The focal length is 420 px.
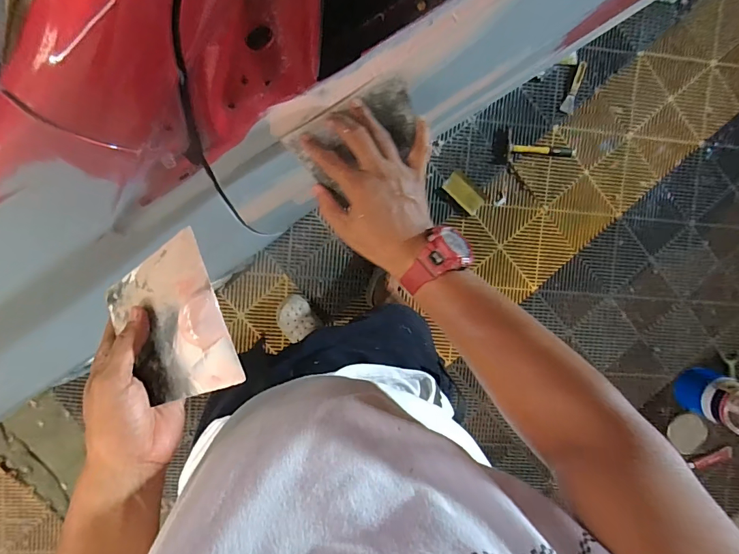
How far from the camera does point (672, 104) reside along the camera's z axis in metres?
1.451

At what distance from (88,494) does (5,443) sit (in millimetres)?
1434

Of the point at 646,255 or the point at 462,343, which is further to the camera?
the point at 646,255

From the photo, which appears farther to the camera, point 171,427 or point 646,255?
point 646,255

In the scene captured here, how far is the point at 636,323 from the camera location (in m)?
1.533

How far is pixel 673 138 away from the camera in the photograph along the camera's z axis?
1.434 metres

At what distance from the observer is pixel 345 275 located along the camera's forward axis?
1427 millimetres

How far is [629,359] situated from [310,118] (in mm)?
1576

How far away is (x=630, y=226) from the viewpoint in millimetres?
1485

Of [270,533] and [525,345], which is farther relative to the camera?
[525,345]

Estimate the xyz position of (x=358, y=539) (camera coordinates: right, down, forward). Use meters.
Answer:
(-0.007, 0.163, 0.260)

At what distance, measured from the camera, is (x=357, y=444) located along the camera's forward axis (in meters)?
0.344

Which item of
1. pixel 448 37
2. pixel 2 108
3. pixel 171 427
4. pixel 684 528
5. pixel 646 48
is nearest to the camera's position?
pixel 684 528

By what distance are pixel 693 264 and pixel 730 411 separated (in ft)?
1.632

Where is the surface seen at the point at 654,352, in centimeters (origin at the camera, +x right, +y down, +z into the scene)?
(103.7, 27.4, 152.9)

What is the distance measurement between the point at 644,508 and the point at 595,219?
141.9cm

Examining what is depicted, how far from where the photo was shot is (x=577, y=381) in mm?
331

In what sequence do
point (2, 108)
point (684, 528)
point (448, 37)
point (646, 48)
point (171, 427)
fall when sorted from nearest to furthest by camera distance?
1. point (684, 528)
2. point (2, 108)
3. point (171, 427)
4. point (448, 37)
5. point (646, 48)

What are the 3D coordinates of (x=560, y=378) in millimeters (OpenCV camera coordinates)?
(156, 83, 343)

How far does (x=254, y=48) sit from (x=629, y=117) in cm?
149.1

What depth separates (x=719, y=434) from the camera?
5.068 ft

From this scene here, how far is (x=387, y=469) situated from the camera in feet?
1.047

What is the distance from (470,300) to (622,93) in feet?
4.690
